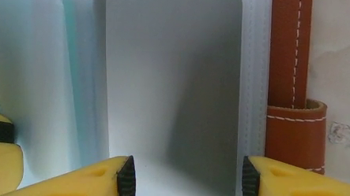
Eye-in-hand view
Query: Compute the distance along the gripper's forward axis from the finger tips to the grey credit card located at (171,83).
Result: The grey credit card located at (171,83) is 1.6 cm ahead.
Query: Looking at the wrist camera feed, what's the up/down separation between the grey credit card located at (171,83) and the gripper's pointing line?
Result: A correction of 2.1 cm up.
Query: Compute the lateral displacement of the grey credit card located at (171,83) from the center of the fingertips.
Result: Maybe 0.6 cm left.
